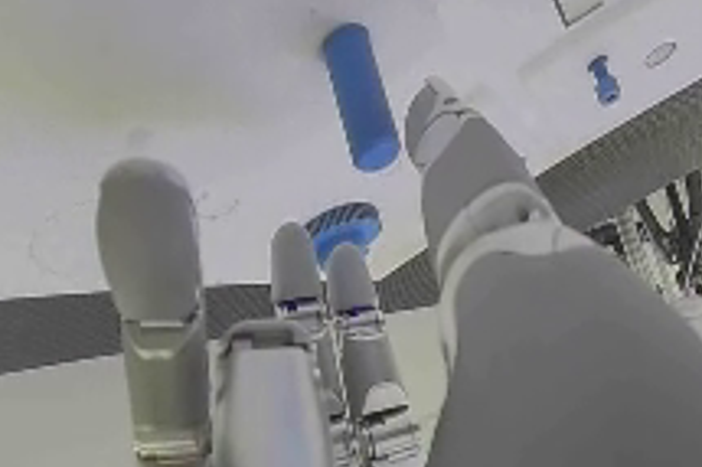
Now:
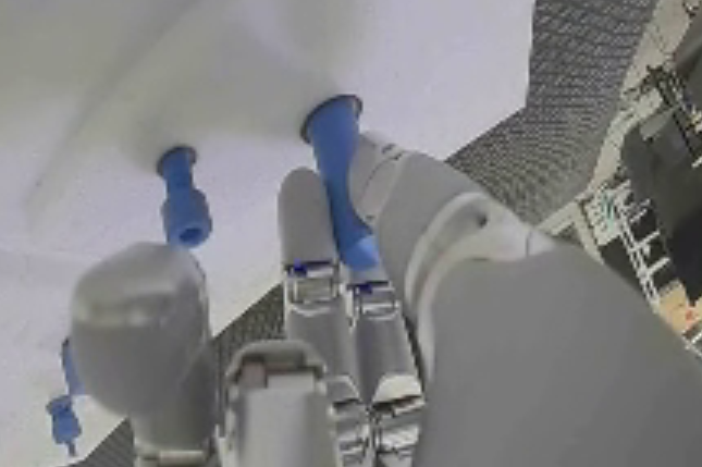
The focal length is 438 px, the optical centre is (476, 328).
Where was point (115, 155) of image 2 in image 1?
[574, 41]
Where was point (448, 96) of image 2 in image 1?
out of view
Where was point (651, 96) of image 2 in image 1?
out of view
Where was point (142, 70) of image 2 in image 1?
[609, 6]
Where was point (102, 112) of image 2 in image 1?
[585, 20]
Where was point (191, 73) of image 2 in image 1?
[622, 12]
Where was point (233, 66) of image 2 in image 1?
[637, 13]
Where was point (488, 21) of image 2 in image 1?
out of view
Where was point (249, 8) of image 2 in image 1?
out of view
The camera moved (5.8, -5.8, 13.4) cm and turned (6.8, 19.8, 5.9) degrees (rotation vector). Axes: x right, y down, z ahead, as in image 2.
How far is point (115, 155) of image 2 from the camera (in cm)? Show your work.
In image 1: (574, 41)
Lens distortion: too large to triangulate
Depth ~ 8.7 cm
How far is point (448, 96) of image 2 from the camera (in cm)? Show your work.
In image 1: out of view, so can't triangulate
Depth ~ 17.8 cm
